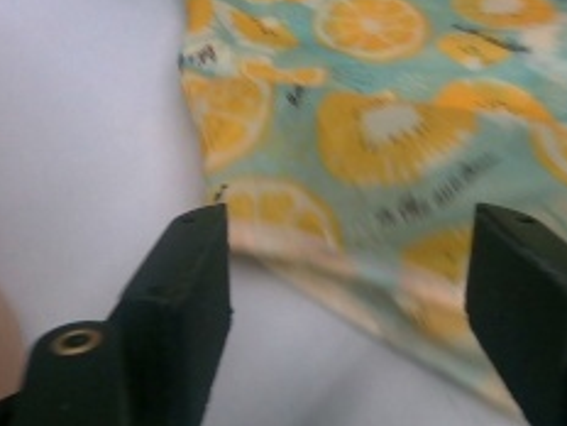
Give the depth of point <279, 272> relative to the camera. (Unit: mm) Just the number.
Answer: 164
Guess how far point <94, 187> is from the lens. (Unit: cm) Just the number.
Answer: 18.0
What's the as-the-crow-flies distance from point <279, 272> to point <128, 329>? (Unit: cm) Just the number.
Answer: 9.5
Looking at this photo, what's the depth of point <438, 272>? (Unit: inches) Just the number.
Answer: 6.2
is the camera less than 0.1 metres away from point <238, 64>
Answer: no
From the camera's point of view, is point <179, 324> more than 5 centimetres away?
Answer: yes
